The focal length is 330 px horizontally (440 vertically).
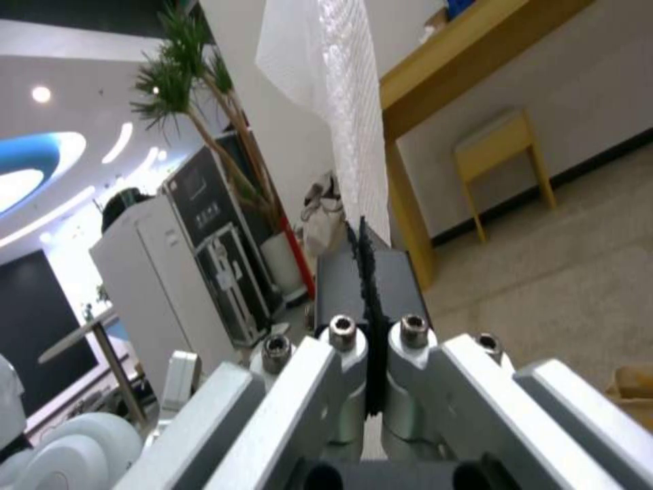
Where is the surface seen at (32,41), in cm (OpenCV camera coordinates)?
(-358.9, -185.1, 400.0)

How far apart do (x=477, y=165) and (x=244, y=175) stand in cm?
210.5

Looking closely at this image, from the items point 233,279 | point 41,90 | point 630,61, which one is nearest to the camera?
point 630,61

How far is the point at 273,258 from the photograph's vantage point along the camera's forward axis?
2.937 m

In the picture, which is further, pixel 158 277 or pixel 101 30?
pixel 101 30

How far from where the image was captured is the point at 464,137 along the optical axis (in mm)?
1727

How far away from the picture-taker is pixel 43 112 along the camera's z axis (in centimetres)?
449.1

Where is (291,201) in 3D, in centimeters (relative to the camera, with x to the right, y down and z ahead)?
(-25.9, -22.9, 231.1)

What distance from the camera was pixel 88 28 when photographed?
447.2cm

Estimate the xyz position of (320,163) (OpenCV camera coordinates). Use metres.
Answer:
(-0.057, -0.399, 2.170)

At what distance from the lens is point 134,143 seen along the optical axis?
500.5cm

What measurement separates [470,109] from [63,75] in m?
5.113

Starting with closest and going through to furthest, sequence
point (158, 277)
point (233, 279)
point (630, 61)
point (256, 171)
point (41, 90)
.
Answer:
point (630, 61), point (158, 277), point (233, 279), point (256, 171), point (41, 90)

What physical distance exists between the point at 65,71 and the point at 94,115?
651 millimetres

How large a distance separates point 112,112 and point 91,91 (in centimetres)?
40.8

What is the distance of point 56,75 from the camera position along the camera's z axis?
14.160ft

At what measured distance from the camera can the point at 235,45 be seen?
2.239 meters

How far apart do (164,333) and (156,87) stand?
1.601 m

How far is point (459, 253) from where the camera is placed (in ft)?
5.888

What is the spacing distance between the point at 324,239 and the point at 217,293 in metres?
1.222

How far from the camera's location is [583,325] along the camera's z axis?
908 mm

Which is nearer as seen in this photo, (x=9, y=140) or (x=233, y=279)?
(x=233, y=279)

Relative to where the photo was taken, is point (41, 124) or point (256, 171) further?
point (41, 124)
